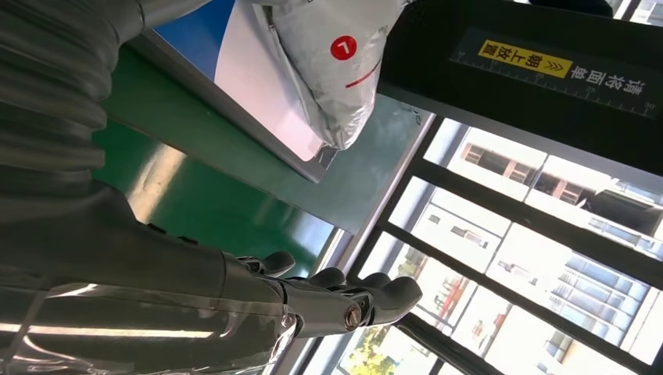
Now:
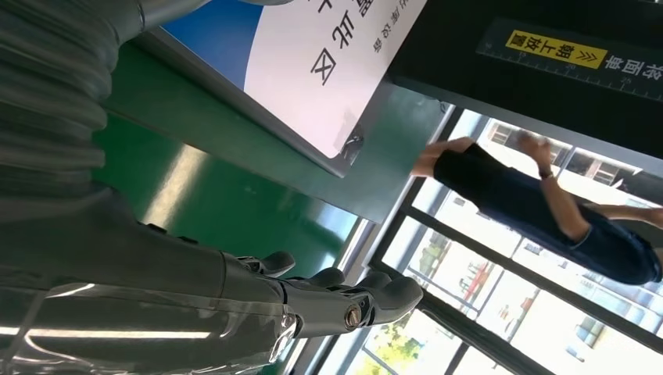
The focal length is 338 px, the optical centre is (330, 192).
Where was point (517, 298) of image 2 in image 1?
[491, 314]
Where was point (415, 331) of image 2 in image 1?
[390, 349]
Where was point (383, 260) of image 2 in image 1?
[359, 276]
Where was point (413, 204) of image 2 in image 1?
[390, 219]
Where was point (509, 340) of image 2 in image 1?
[483, 356]
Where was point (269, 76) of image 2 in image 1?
[242, 70]
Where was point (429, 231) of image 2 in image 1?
[405, 247]
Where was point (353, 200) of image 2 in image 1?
[329, 208]
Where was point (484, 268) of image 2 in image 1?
[458, 285]
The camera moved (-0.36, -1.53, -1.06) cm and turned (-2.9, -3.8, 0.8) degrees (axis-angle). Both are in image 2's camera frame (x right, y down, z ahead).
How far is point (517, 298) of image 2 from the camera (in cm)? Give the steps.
In image 1: (491, 314)
Lens distortion: small
Without the rotation = (491, 314) rotated by (2.9, 3.8, -0.8) degrees = (518, 296)
Shift in y = 296 - 298 = -2 px, too small to triangulate
Depth ≈ 250.9 cm
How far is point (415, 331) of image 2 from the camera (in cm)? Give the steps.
In image 1: (390, 349)
Lens distortion: small
Without the rotation = (390, 349) rotated by (2.9, 3.8, -0.8) degrees = (414, 330)
Shift in x = 414 - 415 = -1 px, too small to triangulate
Depth ≈ 268.6 cm
